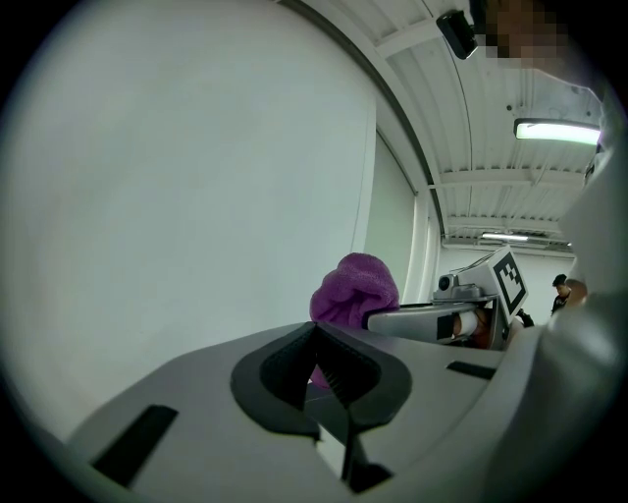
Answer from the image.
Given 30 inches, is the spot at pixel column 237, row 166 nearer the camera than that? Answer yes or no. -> Yes
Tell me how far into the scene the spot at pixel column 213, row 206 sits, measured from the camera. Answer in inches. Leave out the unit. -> 11.8
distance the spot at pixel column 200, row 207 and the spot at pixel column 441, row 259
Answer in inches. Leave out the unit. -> 225.5
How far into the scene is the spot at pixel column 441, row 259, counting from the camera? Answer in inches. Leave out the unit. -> 155.8
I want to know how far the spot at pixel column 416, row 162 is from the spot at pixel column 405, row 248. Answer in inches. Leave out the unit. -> 43.5
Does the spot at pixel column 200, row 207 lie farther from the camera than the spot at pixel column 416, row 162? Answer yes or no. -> No
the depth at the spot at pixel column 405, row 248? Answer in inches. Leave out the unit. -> 68.4
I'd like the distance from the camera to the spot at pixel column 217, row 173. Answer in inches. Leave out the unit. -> 11.6
